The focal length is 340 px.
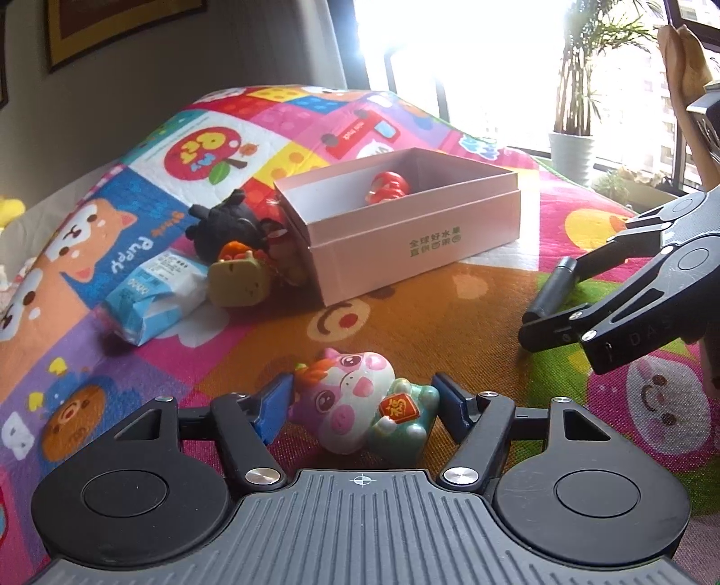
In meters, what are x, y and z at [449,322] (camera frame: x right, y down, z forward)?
(0.060, 0.017, 0.222)

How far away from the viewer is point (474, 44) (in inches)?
80.17

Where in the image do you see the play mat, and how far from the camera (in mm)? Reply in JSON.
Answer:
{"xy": [405, 306], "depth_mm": 246}

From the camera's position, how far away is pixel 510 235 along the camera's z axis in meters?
0.294

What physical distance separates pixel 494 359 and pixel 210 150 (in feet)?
1.630

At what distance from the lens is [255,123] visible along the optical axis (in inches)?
19.82

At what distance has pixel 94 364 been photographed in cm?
24.6

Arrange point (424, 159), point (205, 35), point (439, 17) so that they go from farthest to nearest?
1. point (439, 17)
2. point (205, 35)
3. point (424, 159)

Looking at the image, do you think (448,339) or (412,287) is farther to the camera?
(412,287)

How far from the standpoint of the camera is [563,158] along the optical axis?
4.897ft

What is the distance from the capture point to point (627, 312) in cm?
11.4

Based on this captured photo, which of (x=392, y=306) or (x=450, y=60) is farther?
(x=450, y=60)

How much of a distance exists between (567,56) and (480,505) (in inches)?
85.33

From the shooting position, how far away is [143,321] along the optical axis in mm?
249

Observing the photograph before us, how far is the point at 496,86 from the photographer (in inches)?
85.77

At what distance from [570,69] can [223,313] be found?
2.073 m

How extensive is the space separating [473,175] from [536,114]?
250.7 centimetres

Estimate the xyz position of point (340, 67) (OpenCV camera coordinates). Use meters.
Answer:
(-0.052, -0.608, 0.740)

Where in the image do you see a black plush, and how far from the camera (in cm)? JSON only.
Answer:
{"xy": [229, 225], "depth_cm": 30.1}
